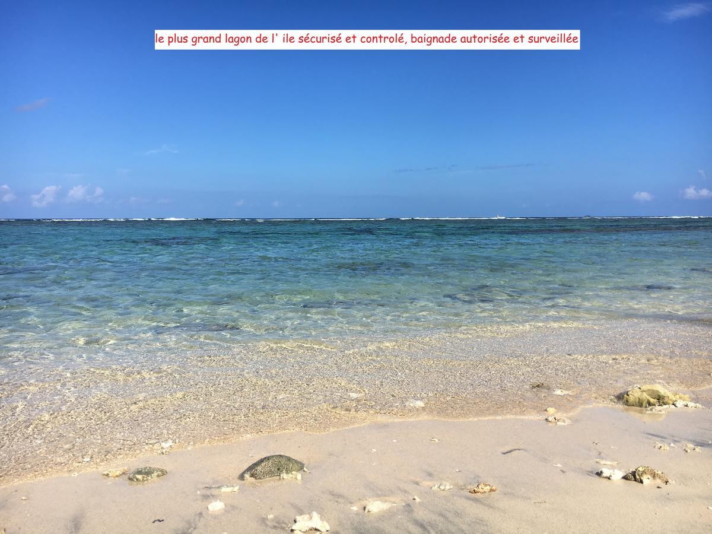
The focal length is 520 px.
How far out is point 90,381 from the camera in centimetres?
457

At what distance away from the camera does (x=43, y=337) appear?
20.1 ft

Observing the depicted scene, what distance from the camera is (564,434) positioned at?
342 cm

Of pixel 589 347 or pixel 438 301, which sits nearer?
pixel 589 347

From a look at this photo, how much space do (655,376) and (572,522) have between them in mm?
2921

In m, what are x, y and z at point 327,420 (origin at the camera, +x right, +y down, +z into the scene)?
(-0.20, 1.10, 3.73)

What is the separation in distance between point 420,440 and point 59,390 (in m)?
3.05

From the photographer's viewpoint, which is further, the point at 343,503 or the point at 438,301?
the point at 438,301

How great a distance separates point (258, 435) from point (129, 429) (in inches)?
35.1

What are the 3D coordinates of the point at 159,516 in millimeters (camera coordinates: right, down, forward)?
(-946, 1201, 2494)

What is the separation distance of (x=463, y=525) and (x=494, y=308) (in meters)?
5.88

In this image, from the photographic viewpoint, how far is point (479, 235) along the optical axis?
3309cm

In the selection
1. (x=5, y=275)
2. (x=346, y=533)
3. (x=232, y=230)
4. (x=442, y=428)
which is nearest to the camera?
(x=346, y=533)

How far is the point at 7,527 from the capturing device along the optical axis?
2416mm

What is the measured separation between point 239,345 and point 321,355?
1050 mm

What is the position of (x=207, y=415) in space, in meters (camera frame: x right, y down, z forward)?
(-1.09, 1.09, 3.81)

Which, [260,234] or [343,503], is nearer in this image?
[343,503]

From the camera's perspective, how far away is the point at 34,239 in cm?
2623

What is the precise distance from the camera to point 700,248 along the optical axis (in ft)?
68.5

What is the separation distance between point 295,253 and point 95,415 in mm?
14907

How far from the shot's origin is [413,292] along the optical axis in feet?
31.3

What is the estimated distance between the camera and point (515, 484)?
274 centimetres

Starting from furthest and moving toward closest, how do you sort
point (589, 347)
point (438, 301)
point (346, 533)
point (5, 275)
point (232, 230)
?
point (232, 230) > point (5, 275) > point (438, 301) > point (589, 347) > point (346, 533)
